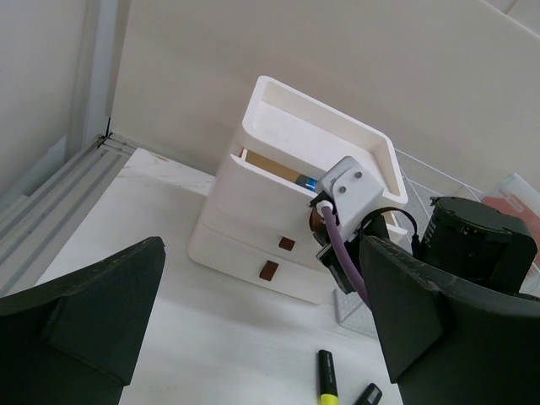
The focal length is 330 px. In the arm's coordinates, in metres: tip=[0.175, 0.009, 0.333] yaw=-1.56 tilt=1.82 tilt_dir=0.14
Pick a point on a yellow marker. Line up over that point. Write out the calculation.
Yellow marker: pixel (326, 375)
Going straight down, the gripper lands: below the image
Offset right in the image ≈ 0.241 m
Offset up in the image ≈ 0.144 m
Image right, in the arm's axes = (cos(yaw), sin(yaw)) = (cos(-1.56), sin(-1.56)) = (0.011, -1.000)
Image up, in the arm's axes = (-sin(yaw), cos(yaw)) = (1.000, 0.011)
Move = offset right × image right + offset up × image up = 0.241 × (0.011, -1.000) + 0.144 × (1.000, 0.011) = (0.147, -0.239) m
Target = tip + move = (0.175, 0.009) + (0.147, -0.239) = (0.322, -0.230) m
Length of the move = √(0.147² + (-0.239)²) = 0.281 m
Lined up already (within 0.02 m)? 0.281 ≥ 0.02, so no
